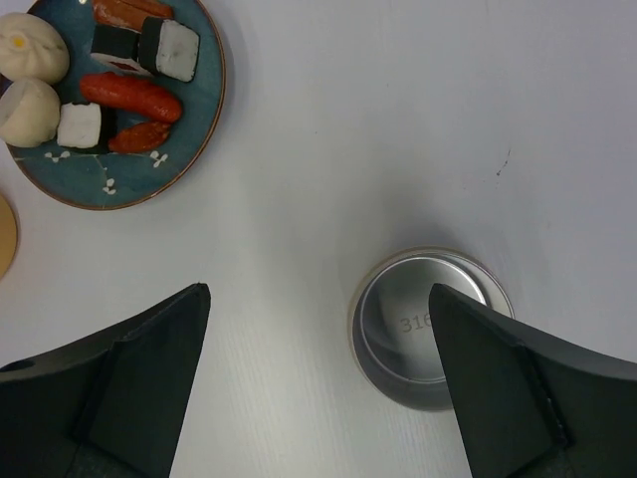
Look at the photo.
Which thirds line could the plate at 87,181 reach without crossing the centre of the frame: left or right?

left

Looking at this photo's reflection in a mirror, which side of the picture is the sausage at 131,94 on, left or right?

right

